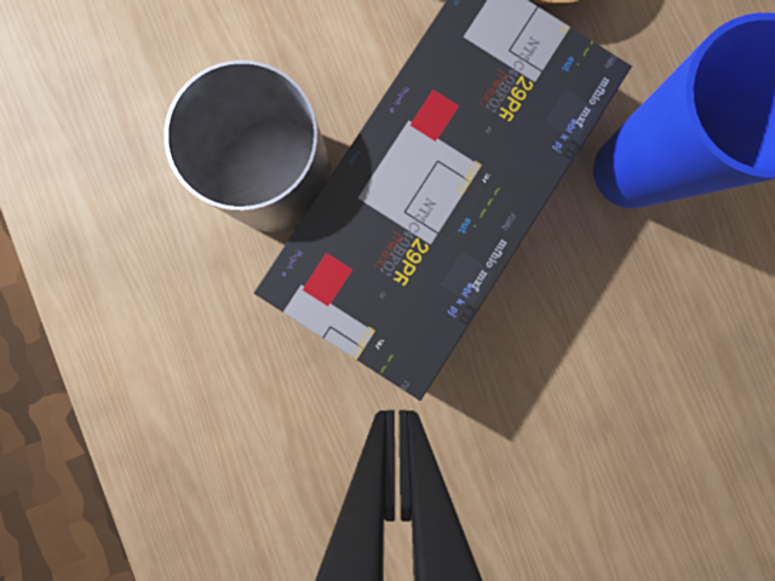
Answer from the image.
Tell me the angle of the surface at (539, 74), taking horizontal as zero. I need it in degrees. 0°
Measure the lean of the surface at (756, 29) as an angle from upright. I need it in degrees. 6°
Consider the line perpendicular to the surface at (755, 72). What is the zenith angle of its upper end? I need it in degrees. 83°
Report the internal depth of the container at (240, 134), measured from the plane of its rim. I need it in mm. 56 mm
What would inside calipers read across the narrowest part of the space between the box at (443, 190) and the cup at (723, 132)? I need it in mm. 14 mm
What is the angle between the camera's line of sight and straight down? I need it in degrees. 2°
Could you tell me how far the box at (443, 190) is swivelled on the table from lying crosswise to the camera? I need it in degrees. 57°
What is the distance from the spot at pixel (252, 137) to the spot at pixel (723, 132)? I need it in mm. 258 mm
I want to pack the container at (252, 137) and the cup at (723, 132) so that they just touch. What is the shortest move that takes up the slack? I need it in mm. 152 mm
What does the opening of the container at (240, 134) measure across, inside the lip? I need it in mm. 68 mm
